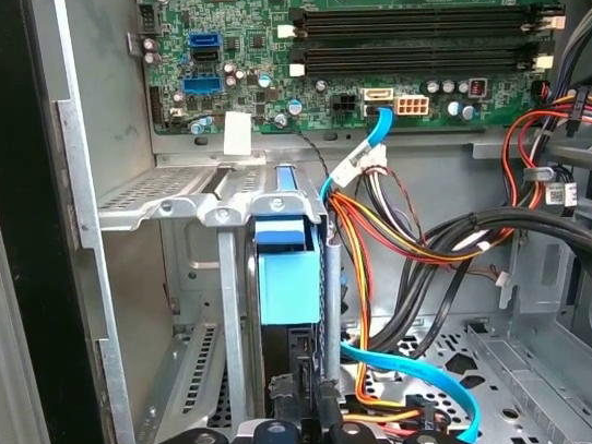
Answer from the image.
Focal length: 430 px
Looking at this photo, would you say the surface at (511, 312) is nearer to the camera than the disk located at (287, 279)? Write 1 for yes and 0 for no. 0
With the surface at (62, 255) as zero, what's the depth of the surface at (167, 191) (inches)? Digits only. 2.5
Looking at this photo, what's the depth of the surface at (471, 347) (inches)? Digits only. 12.3
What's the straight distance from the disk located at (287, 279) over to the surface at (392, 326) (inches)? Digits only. 4.8
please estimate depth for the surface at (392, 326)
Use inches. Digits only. 10.0
